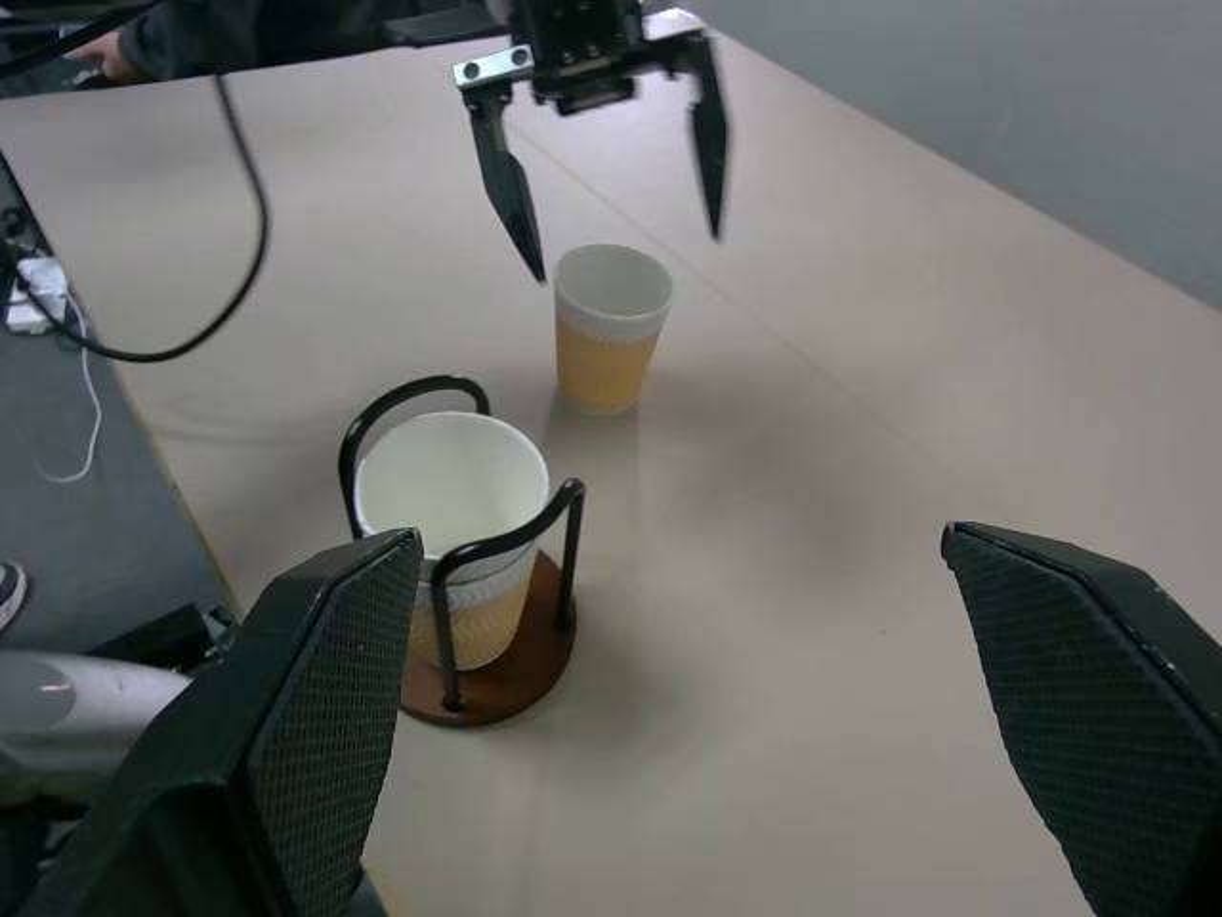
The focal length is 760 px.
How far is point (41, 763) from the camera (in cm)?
45.4
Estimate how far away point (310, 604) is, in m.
0.07
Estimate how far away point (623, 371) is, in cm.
43.4
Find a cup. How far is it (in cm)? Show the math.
Pixel: (613, 291)
Endpoints: (613, 245), (613, 413)
Span in the image = 413 - 245 = 168 px
Real span ≈ 9.8 cm
Depth = focal length · real span / span in the image = 760 · 9.8 / 168 = 44.3 cm
